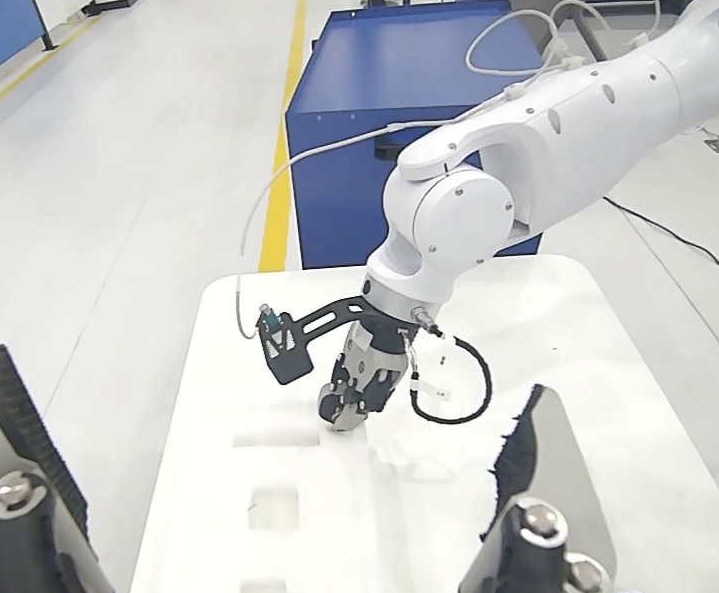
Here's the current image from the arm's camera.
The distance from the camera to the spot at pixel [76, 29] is 499.7 cm.
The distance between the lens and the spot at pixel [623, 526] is 47.6 cm.
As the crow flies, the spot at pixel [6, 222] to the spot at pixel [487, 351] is 242.5 cm.
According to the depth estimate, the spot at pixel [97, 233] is 201.3 cm from the camera.
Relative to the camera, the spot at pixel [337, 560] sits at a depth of 41.1 cm.
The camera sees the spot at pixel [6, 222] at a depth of 213.2 cm.
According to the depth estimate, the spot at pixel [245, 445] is 50.9 cm from the camera.
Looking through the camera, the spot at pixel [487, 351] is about 66.2 cm away.
